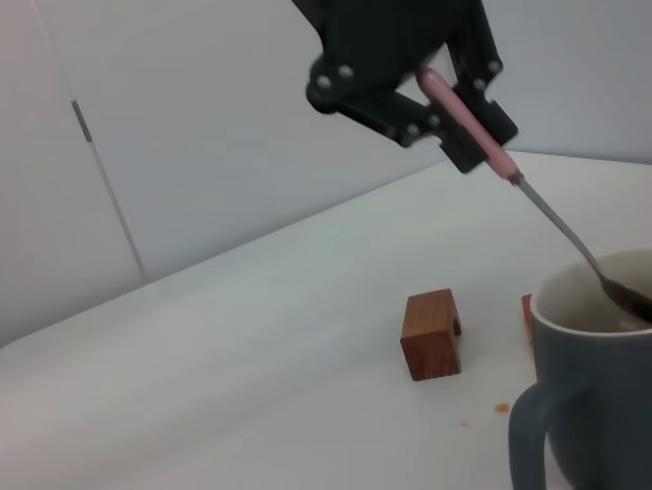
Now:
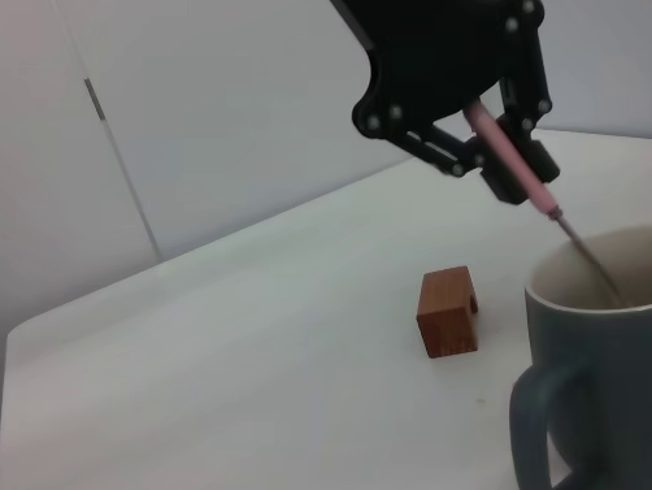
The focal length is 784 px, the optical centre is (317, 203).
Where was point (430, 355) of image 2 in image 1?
[414, 378]
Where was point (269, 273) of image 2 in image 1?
[255, 295]
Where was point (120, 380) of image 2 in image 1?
[105, 402]
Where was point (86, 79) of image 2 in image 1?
[73, 102]
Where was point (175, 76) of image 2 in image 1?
[163, 98]
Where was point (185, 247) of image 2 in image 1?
[170, 268]
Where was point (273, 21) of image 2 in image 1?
[260, 44]
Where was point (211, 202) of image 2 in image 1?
[197, 223]
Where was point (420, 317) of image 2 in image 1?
[404, 340]
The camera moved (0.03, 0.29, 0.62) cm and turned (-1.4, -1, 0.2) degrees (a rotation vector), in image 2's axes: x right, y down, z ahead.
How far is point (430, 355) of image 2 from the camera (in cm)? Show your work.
Match in image 1: (414, 378)
Lens distortion: small
Without the rotation = (414, 378) rotated by (1.4, 1, -0.2) degrees = (428, 358)
Shift in y = 358 - 355 = 3 px, too small to triangulate
Depth by eye ~ 47.0 cm
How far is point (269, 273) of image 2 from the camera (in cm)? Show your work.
Match in image 1: (255, 295)
Lens distortion: small
Without the rotation = (255, 295) rotated by (1.4, 1, -0.2) degrees = (269, 276)
Shift in y = 276 - 273 = 3 px, too small to triangulate
Depth by eye ~ 70.3 cm
